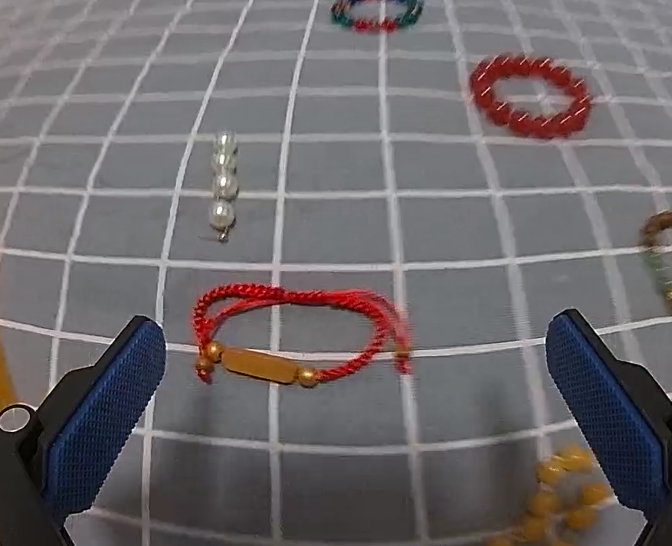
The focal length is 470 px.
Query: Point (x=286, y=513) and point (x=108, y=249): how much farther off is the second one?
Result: 48 mm
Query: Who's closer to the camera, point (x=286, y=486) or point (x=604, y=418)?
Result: point (x=604, y=418)
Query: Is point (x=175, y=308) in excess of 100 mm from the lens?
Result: yep
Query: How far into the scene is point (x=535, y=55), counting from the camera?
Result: 271 mm
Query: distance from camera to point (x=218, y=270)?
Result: 197 mm
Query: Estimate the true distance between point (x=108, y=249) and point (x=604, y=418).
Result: 203 mm
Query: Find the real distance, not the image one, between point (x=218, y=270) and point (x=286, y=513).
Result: 103 mm
